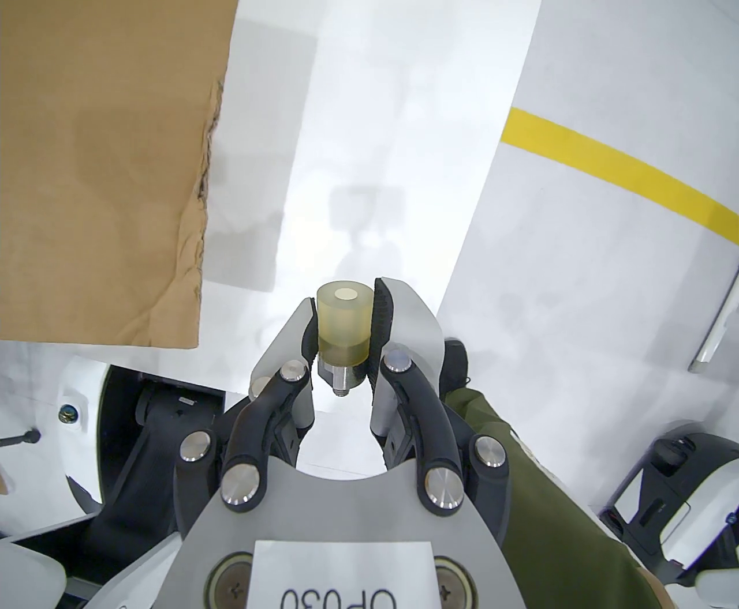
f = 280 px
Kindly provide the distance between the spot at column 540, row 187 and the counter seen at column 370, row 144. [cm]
87.4 centimeters
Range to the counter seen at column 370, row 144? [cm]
25.0 centimeters
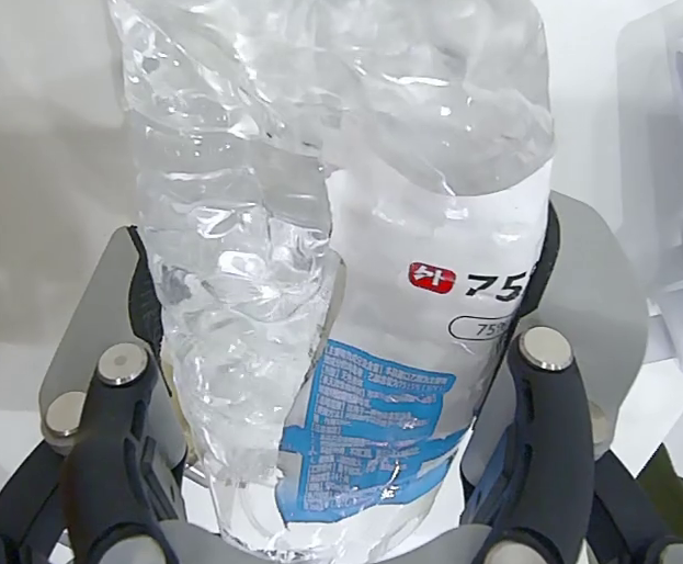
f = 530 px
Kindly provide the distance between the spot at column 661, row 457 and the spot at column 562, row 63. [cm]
68.8 centimeters
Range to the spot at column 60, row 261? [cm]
14.9 centimeters
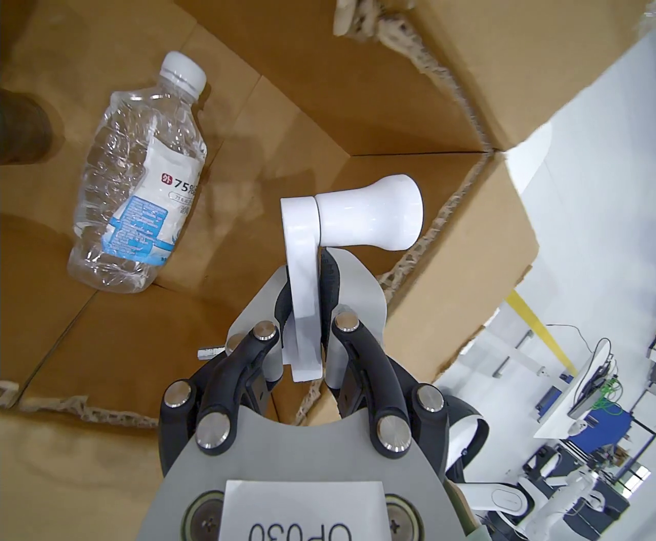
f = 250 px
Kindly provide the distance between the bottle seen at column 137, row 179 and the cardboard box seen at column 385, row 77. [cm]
18.0 centimeters
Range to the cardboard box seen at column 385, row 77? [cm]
12.6 centimeters
